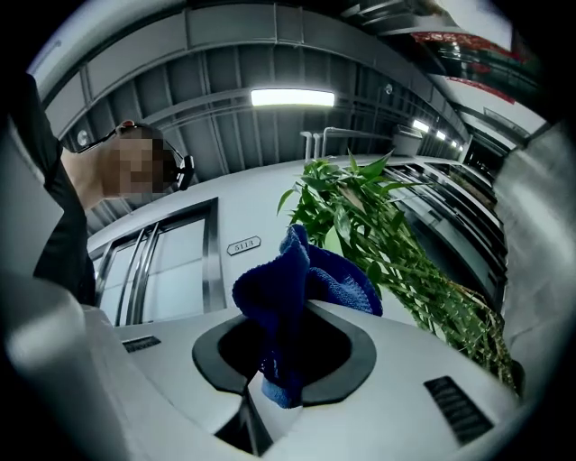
- what is distance of the cloth at x=290, y=288 to the camera
(Unit: m) Number only.
= 0.08
- Check if the surface at x=398, y=170 is closer to camera than the surface at x=205, y=185. True or false?
= false
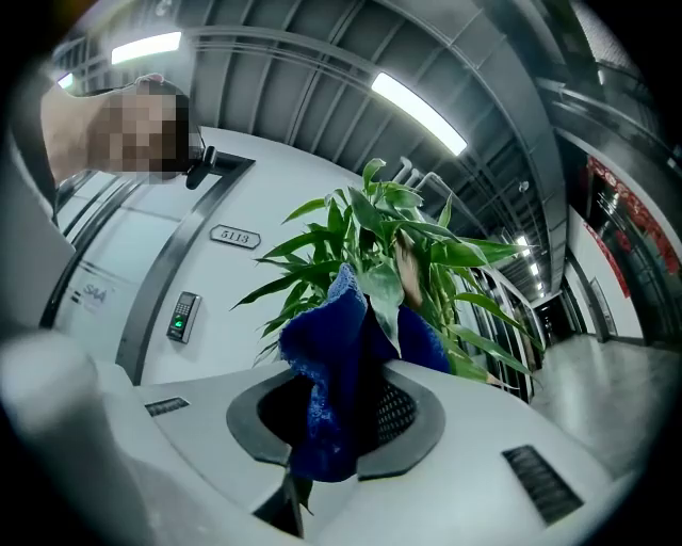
- what is distance of the surface at x=333, y=249 to the camera
(Unit: m) Number only.
= 0.42
- Check if the surface at x=343, y=246 is closer to camera than the surface at x=241, y=166. True or false?
= true
